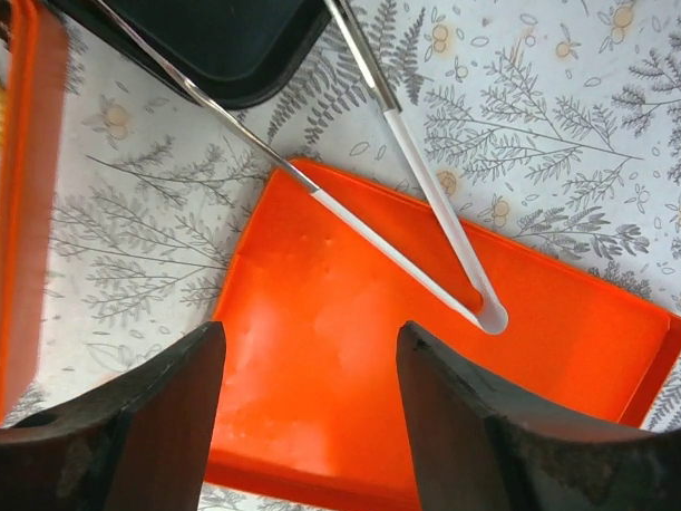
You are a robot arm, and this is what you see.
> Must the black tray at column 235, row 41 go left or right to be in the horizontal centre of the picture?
right
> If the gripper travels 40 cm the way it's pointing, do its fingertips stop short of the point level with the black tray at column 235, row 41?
no
